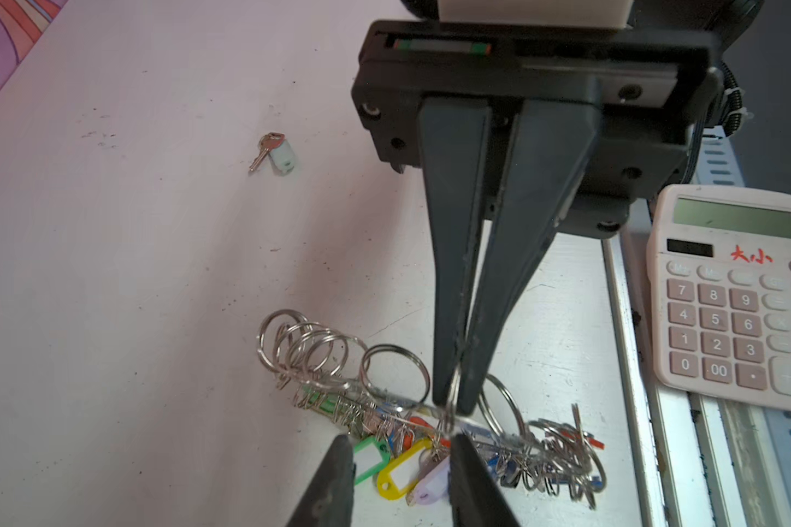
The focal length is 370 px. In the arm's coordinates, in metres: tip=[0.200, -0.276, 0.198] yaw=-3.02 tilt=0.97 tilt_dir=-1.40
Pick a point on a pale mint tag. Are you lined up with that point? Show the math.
Pale mint tag: pixel (280, 154)
Going straight down, the gripper lands at: (418, 461)
Gap right in the image: about -0.138 m
Gap up in the image: about 0.265 m
Image right, in the arm's axes = (cos(yaw), sin(yaw)) = (cos(-3.02), sin(-3.02)) = (-0.993, -0.121)
Image up, in the arm's axes = (-sin(yaw), cos(yaw)) = (0.121, -0.993)
Move = gap right * image right + gap up * image up = -0.138 * (-0.993, -0.121) + 0.265 * (0.121, -0.993) = (0.169, -0.246) m
New position = tip + move = (0.200, -0.276) + (0.169, -0.246) = (0.369, -0.522) m
Length of the move = sqrt(0.169^2 + (-0.246)^2) = 0.298 m
Lined up (within 0.02 m)? 0.298 >= 0.02, so no
